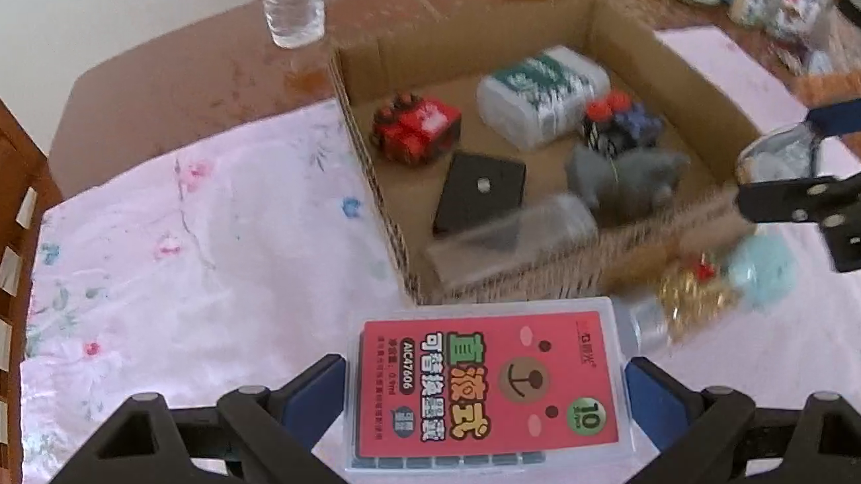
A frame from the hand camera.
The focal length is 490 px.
Operator: Look at the red label at pixel (491, 387). Is the cardboard box at pixel (671, 61) farther from the camera than that, or closer?
Robot: farther
Operator: Quick one: is the pale blue case at pixel (762, 268) closer to the lens than the red label at pixel (491, 387), or farther?
Robot: farther
Operator: To bring the cardboard box at pixel (671, 61) to the red label at pixel (491, 387), is the motion to the right or to the left in the image?
Robot: left
Operator: Horizontal position check: is the pale blue case at pixel (762, 268) right or left of the red label at pixel (491, 387) in the image?
Robot: right
Operator: Up or down in the image: which way must the red label at pixel (491, 387) move to reach the pale blue case at pixel (762, 268)?
Robot: up
Operator: On screen, relative to the cardboard box at pixel (671, 61), is the red label at pixel (491, 387) up or down?
Robot: down
